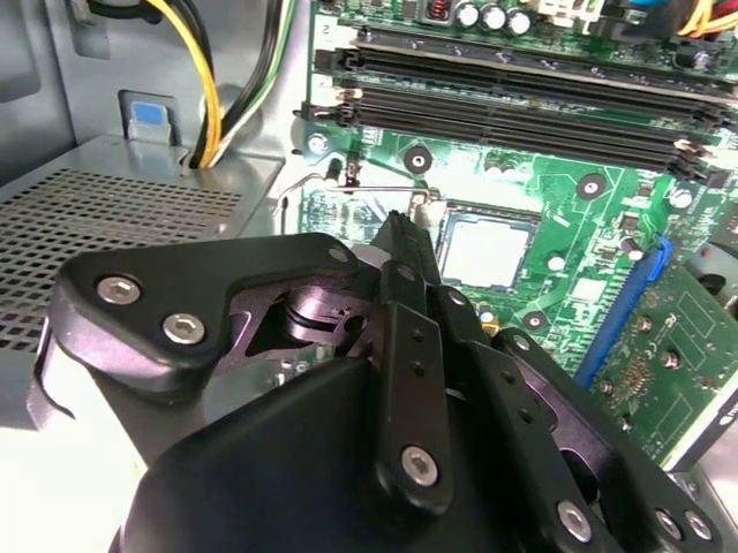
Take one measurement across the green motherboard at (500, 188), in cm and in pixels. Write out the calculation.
True size: about 16.7 cm
Opposite edges: (346, 172), (727, 212)
Size in pixels = sqrt((727 - 346)^2 + (212 - 172)^2) = 383 px
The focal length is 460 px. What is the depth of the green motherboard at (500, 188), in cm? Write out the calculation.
Depth = focal length * true size / size in pixels = 460 * 16.7 / 383 = 20.1 cm
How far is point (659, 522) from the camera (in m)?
0.080
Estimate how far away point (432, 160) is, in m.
0.195
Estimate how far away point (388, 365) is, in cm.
8.2
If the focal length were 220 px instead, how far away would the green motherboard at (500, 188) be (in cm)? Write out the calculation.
Depth = focal length * true size / size in pixels = 220 * 16.7 / 383 = 9.6 cm
